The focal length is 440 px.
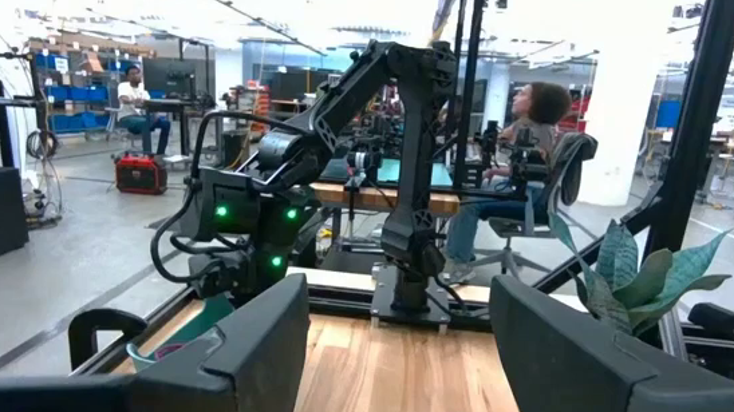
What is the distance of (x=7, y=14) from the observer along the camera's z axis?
12.795 ft

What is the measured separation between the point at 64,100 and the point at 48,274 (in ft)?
10.817

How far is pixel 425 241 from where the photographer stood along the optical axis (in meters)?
0.650

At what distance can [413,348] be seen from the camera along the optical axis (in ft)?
2.032

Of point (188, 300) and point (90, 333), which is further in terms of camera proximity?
point (188, 300)

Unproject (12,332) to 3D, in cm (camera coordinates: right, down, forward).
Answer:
(-165.0, 59.0, 199.4)

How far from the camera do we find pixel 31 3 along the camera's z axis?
180.95 inches

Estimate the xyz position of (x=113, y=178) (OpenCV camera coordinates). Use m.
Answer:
(-2.911, -0.312, 4.984)

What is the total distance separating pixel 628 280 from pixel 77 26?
20.128ft

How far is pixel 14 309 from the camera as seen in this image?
219.1 cm

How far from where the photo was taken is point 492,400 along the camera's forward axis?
20.31 inches

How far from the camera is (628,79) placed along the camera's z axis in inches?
175.52

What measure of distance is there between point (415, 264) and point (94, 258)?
2.913 meters

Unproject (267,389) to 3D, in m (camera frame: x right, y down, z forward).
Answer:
(-0.017, 0.031, 0.073)

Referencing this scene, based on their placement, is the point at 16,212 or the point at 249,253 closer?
the point at 249,253

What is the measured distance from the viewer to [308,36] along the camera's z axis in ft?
16.712

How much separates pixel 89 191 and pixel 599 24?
5.547m

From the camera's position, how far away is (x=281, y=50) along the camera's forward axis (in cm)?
516.8

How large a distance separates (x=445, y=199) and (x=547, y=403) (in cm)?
152.1

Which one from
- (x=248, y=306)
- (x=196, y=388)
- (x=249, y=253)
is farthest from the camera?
(x=249, y=253)

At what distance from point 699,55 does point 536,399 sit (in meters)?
0.665

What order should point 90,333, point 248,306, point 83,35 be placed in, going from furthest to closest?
point 83,35
point 90,333
point 248,306

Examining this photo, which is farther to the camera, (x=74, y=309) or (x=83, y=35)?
(x=83, y=35)
